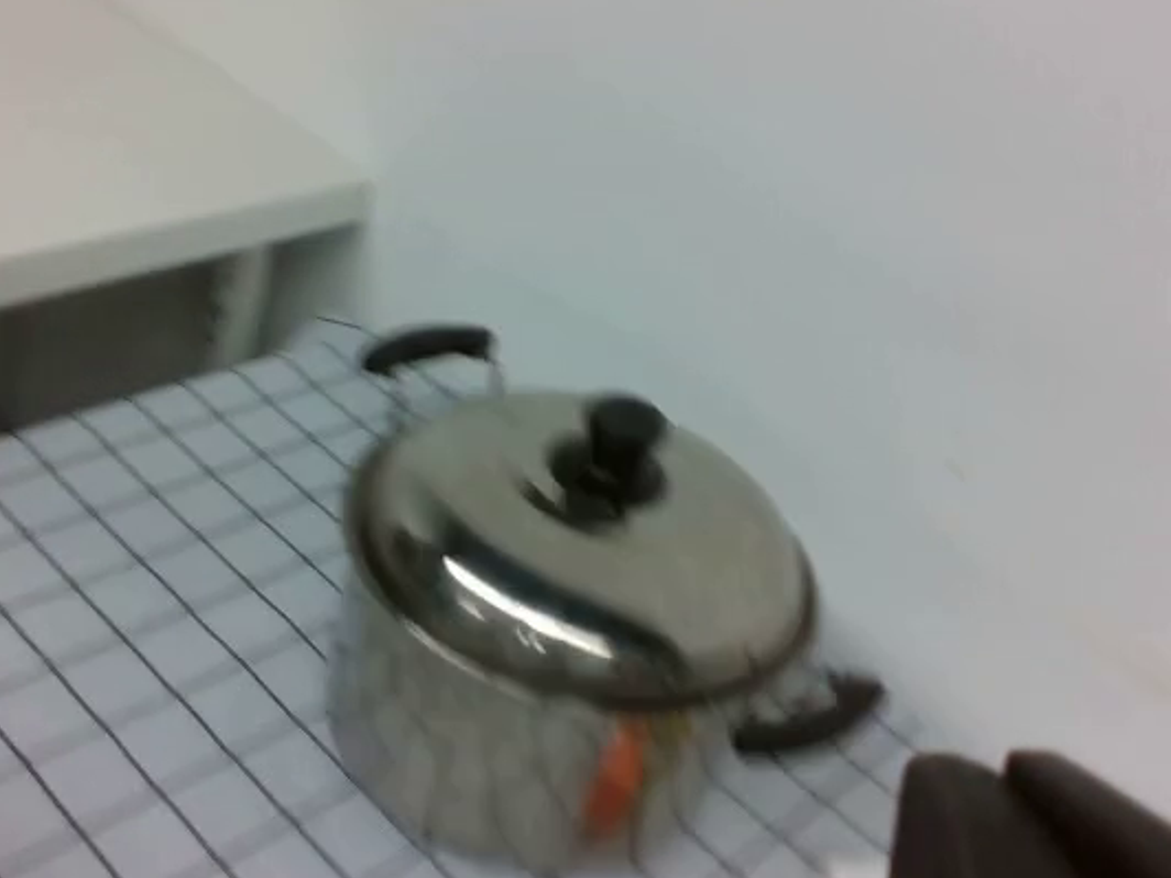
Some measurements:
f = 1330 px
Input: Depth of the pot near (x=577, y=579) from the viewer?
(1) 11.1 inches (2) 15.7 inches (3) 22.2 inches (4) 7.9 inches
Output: 3
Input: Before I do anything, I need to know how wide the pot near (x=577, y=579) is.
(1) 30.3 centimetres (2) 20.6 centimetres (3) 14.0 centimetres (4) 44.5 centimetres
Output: 2
